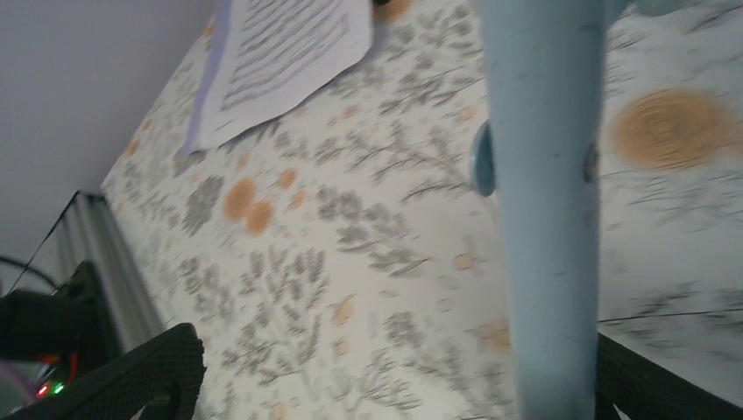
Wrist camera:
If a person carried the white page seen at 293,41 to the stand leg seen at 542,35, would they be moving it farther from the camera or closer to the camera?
Closer

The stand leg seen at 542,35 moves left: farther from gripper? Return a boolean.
False

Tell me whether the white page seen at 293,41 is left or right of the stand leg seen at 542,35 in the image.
Left

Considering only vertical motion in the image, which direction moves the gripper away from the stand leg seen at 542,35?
Down

